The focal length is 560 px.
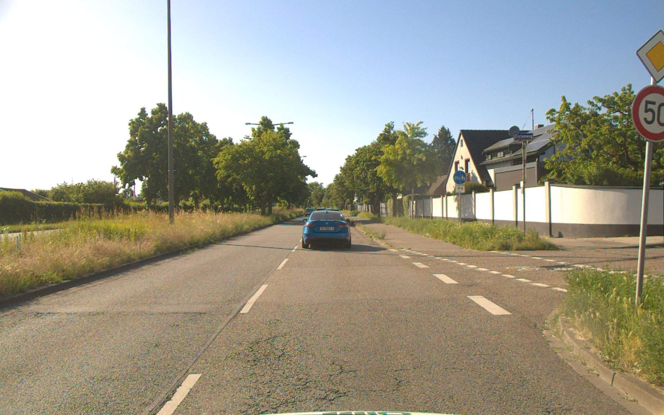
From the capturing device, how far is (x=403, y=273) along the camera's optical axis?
40.2 ft

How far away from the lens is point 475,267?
526 inches

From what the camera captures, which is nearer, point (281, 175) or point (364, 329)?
point (364, 329)

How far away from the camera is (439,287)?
10.3 metres

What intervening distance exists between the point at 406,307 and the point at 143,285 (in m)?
5.44

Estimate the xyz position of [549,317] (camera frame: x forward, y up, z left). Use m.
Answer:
(7.44, -1.44, -2.83)

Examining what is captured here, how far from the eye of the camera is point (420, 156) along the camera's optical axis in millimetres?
36827

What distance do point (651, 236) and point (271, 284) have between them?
13560mm

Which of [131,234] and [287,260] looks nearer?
[287,260]

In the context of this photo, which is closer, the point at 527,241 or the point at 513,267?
the point at 513,267

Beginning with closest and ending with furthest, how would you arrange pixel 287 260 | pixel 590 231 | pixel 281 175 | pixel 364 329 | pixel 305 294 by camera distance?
pixel 364 329
pixel 305 294
pixel 287 260
pixel 590 231
pixel 281 175

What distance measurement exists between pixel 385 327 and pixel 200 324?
95.6 inches

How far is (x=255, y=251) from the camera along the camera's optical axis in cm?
2001

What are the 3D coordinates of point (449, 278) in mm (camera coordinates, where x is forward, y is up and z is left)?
(11377, -1440, -2280)

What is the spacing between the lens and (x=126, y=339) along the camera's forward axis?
256 inches

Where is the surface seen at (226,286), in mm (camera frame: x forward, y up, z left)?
(10757, -1512, 2148)

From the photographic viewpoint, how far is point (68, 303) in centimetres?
885

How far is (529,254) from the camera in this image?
15.5 meters

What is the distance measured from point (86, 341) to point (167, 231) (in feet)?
45.6

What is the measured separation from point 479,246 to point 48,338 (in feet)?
48.3

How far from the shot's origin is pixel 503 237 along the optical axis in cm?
1860

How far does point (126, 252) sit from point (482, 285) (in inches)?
367

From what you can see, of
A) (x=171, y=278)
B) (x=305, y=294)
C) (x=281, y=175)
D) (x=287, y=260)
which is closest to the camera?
(x=305, y=294)
